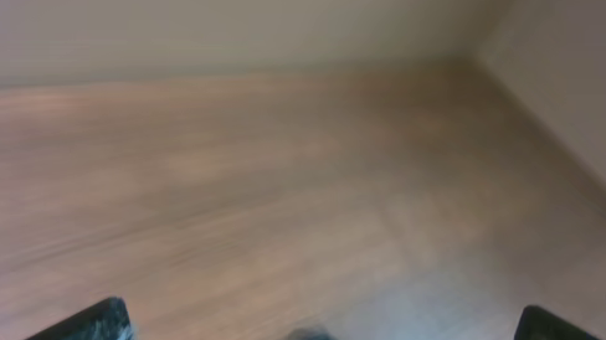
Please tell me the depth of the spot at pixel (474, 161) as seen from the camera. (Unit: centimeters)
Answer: 69.0cm or so.
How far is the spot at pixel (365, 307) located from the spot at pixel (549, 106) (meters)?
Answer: The distance is about 0.706m.
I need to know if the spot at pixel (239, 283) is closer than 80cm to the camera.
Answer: Yes
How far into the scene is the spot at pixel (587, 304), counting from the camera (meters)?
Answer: Roughly 0.552m.
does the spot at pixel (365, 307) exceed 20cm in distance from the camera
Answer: Yes
